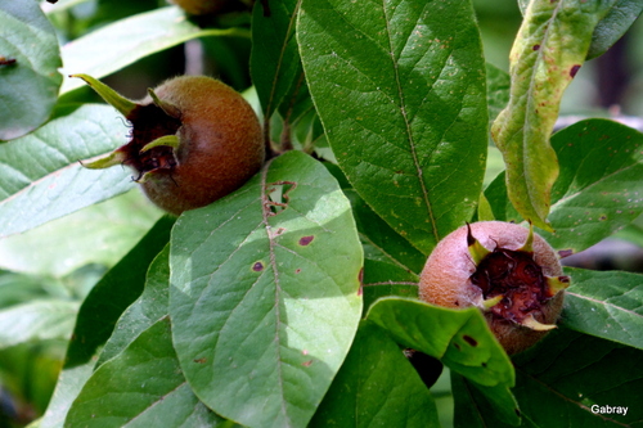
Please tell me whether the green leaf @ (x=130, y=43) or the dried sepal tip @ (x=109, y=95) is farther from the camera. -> the green leaf
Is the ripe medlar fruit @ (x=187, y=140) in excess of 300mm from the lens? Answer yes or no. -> no
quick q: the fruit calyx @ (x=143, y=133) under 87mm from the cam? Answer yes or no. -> no
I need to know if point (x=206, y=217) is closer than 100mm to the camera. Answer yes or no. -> no
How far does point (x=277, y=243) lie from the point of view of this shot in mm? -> about 193mm
